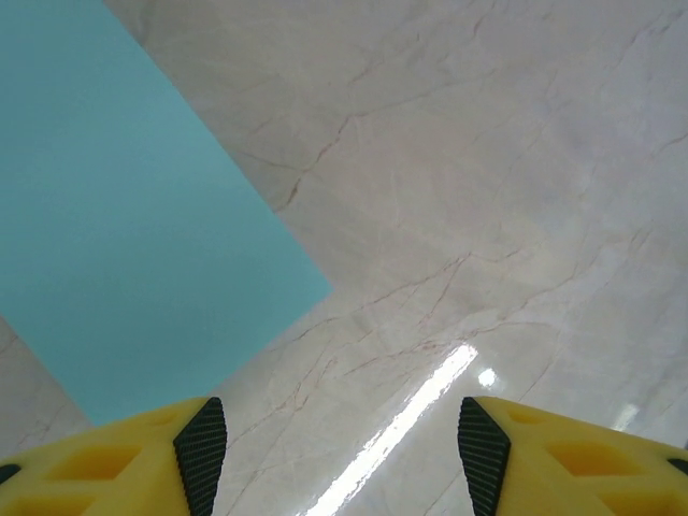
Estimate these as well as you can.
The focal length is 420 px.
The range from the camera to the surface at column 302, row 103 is 7.5 in.
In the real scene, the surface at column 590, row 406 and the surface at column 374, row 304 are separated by 5.0 in, point to point.
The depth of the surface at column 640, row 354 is 8.9 in.
